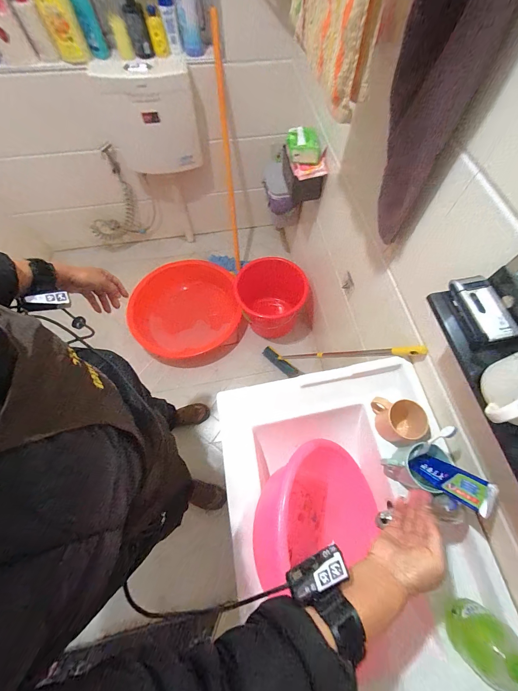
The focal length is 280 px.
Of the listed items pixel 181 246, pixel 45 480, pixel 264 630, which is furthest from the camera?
pixel 181 246

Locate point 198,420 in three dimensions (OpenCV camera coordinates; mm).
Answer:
(-280, 349, 1400)

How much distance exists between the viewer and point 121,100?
106.1 cm

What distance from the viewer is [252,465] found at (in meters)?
0.63

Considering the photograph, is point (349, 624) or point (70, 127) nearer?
point (349, 624)

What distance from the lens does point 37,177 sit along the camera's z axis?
137.2cm

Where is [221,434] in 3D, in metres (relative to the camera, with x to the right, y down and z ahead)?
(-0.171, 0.416, 1.386)

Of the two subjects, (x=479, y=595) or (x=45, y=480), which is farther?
(x=479, y=595)

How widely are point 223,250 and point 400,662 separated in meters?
1.85

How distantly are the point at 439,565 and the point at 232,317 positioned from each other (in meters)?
1.38

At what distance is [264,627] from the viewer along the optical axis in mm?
311

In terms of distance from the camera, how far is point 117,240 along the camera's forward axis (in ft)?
5.79

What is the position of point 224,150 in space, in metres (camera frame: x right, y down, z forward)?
(-0.163, -0.967, 1.326)

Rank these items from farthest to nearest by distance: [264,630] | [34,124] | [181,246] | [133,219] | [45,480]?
[181,246] → [133,219] → [34,124] → [264,630] → [45,480]

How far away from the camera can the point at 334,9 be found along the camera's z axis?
1.153 ft

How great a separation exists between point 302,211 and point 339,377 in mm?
976

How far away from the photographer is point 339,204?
1069 millimetres

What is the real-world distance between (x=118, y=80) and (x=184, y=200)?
0.56m

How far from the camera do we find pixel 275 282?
1530 millimetres

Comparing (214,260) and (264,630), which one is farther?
(214,260)

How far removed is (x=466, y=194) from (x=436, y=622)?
2.497 feet

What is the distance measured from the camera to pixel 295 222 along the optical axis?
1463 millimetres

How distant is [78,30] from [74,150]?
46.0cm
